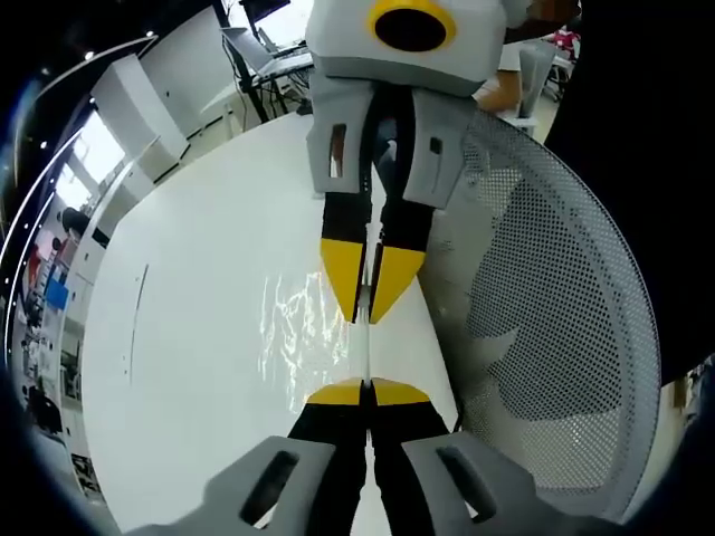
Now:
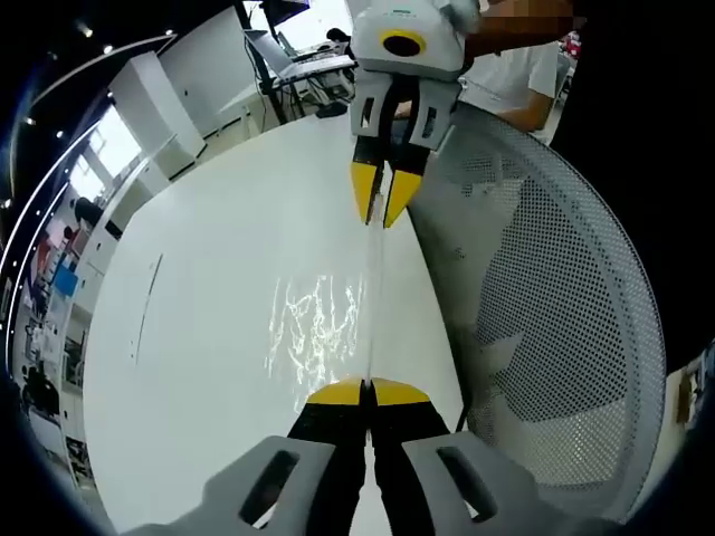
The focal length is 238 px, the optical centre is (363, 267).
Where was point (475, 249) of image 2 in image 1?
[463, 242]
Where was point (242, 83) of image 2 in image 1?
[223, 81]
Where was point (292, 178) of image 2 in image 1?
[275, 176]
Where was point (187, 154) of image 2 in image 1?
[170, 156]
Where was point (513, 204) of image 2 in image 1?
[502, 199]
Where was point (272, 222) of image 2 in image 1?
[257, 222]
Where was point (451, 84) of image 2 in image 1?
moved
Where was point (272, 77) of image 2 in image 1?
[251, 75]
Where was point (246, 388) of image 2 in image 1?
[241, 392]
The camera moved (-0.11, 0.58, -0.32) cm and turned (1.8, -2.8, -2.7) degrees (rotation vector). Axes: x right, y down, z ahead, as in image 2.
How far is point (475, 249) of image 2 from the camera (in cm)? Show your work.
Match in image 1: (463, 242)
Lens distortion: too large to triangulate
Depth by eye ≈ 24.3 cm
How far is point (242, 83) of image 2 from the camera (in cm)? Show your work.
Match in image 1: (223, 81)
Lens distortion: too large to triangulate
Depth by eye ≈ 277.7 cm
